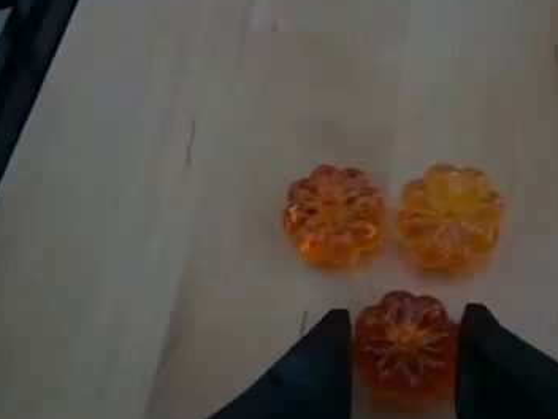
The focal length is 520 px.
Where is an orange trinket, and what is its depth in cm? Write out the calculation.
Pixel: (405, 329)
Edges: (399, 405), (409, 294)
Size in pixels = sqrt((409 - 399)^2 + (405 - 294)^2) = 111 px
Physical size ≈ 2.1 cm
Distance from the camera = focal length * physical size / size in pixels = 520 * 2.1 / 111 = 9.8 cm
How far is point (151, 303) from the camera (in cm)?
11.0
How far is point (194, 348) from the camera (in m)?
0.106
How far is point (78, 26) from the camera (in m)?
0.140
